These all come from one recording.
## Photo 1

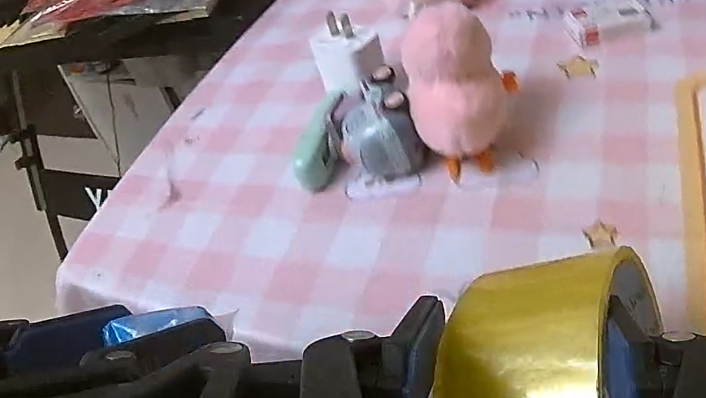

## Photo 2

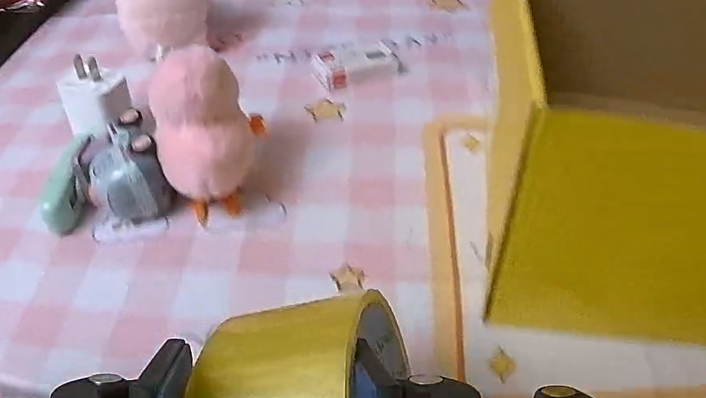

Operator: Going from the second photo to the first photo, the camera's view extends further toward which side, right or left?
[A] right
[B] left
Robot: B
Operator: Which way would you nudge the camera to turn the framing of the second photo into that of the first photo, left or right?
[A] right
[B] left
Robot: B
